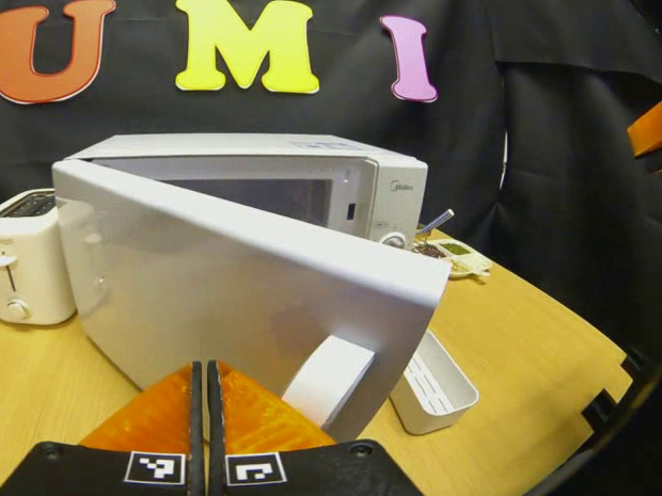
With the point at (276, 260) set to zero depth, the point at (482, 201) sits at 91.7cm.
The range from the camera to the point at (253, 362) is 16.2cm.
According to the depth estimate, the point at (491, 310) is 53.1cm from the camera.
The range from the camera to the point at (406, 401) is 30.2cm.
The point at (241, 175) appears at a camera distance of 32.5cm.
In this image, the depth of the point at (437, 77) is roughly 86.9cm.
